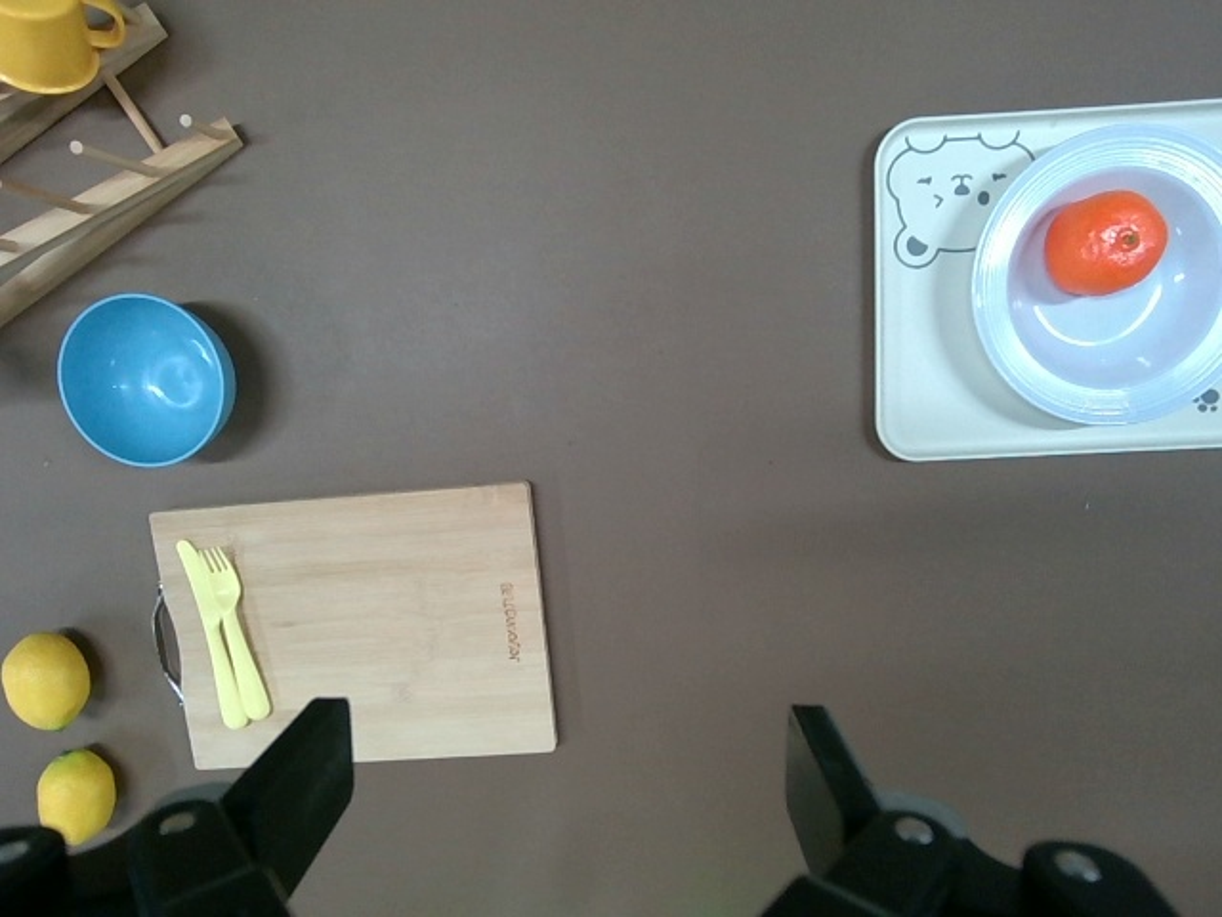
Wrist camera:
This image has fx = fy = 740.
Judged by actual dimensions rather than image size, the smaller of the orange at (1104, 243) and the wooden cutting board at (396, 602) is the orange.
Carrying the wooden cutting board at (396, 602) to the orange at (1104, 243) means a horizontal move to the right in the frame.
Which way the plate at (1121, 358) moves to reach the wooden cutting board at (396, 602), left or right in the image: left.
